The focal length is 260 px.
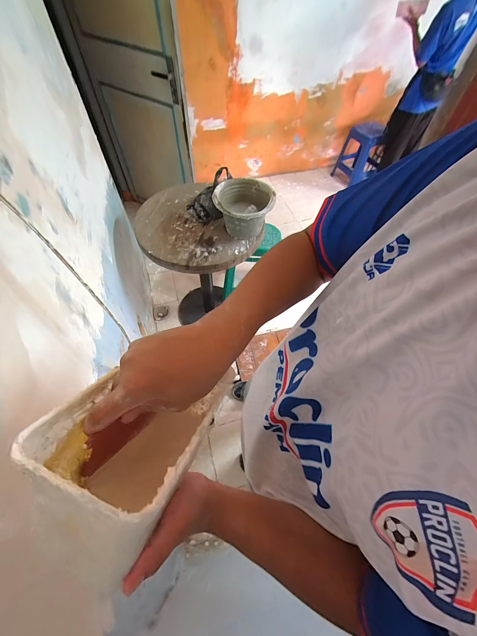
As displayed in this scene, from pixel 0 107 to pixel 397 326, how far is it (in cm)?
81.6

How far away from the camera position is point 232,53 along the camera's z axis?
1833 millimetres

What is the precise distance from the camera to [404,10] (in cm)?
167.2

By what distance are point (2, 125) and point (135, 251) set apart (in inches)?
46.95

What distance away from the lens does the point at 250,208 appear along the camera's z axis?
3.586ft

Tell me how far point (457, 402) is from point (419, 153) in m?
0.227

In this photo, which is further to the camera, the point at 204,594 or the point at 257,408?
the point at 204,594

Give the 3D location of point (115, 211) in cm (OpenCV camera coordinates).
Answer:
(-67.8, -58.8, 141.5)

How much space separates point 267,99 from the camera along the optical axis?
2175 millimetres

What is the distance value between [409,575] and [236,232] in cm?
107.8

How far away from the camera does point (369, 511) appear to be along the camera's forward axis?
198 mm

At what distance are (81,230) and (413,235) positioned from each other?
2.994 feet

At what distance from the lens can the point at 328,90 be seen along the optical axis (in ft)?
7.046

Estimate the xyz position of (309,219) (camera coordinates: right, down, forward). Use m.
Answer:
(0.649, -0.904, 2.355)

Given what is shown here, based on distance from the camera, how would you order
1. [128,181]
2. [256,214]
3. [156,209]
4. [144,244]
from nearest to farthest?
[256,214] → [144,244] → [156,209] → [128,181]

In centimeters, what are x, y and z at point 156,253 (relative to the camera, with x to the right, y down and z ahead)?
(-34.0, -26.8, 106.2)

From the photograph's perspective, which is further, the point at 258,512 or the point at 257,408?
the point at 257,408

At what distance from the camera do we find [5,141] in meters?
0.494

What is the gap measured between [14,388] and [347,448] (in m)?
0.450

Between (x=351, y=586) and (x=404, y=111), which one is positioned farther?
(x=404, y=111)

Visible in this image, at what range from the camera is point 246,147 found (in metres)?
2.426

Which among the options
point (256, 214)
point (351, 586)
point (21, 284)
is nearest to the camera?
point (351, 586)

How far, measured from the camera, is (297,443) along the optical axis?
0.304 metres
